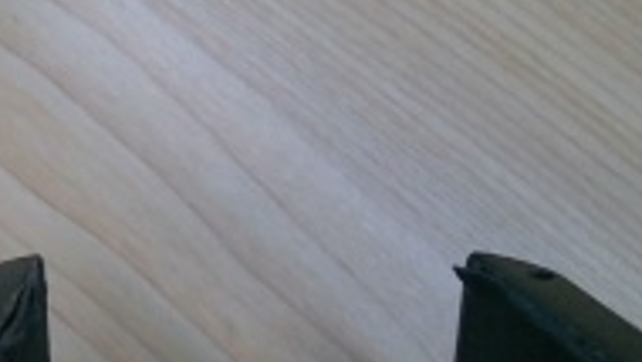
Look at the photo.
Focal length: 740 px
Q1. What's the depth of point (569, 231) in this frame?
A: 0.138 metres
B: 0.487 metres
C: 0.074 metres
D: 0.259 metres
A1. A

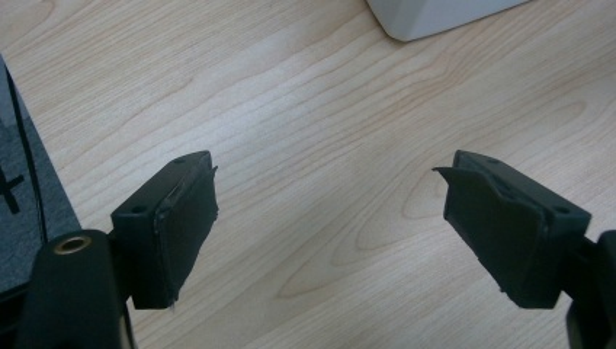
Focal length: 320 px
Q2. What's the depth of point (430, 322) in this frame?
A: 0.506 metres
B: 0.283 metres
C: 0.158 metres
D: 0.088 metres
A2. C

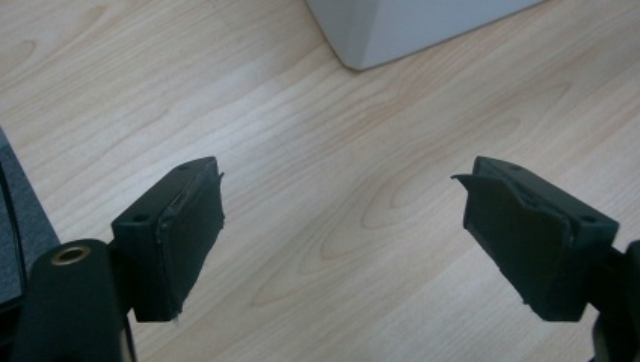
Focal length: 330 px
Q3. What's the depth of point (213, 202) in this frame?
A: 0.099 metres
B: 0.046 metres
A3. A

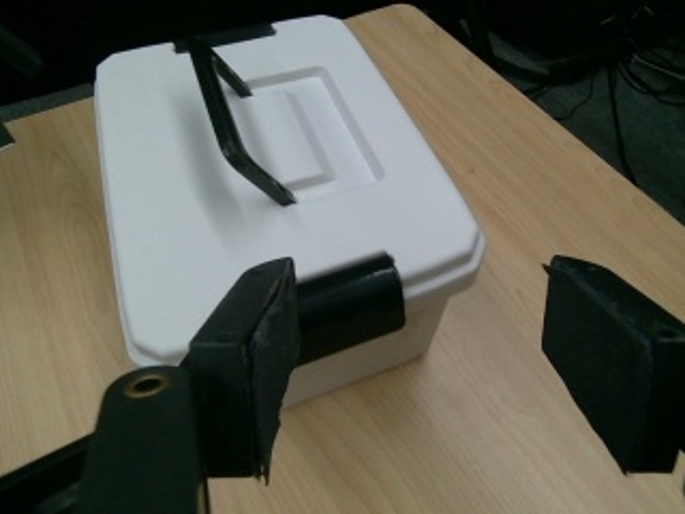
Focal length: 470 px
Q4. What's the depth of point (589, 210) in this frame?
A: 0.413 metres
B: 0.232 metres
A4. A

